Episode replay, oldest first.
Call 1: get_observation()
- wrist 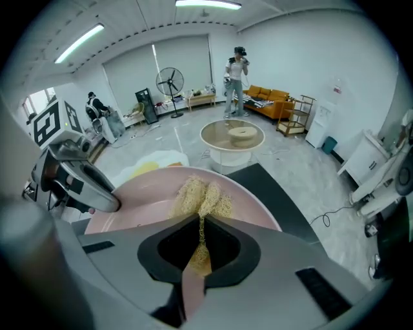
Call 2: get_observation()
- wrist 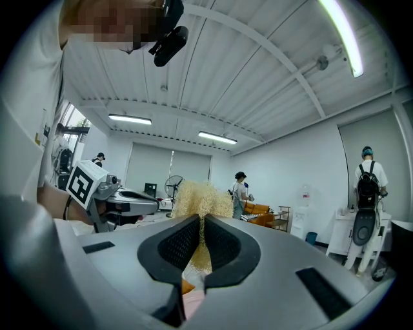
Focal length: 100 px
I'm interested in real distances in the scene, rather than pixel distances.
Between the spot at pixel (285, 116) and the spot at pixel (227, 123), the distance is 1.40 m.
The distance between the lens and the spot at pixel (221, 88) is 1.38 m.
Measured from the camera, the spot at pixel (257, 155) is 3.05 m away.
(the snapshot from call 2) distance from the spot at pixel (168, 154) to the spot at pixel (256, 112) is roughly 3.19 m
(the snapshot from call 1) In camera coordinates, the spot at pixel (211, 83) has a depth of 2.67 m.
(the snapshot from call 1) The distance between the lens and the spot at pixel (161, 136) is 1.89 m.
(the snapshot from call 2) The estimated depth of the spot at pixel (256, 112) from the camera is 1.78 m.
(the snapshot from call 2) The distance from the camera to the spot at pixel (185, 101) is 1.74 m.
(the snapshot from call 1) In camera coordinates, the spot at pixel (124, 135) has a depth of 2.36 m.
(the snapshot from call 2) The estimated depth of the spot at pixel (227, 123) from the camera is 2.34 m.
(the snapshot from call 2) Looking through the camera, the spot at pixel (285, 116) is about 1.75 m away.
